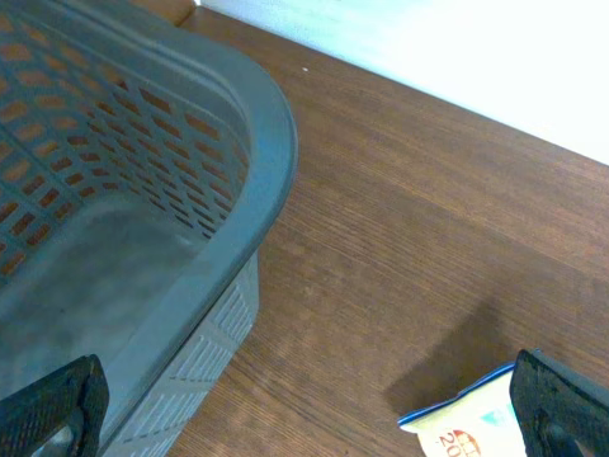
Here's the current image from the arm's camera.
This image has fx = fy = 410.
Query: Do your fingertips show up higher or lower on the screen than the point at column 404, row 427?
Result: Higher
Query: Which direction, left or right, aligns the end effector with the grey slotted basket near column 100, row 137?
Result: Left
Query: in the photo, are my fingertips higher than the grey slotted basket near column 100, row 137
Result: No
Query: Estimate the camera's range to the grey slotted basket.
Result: Roughly 369 mm
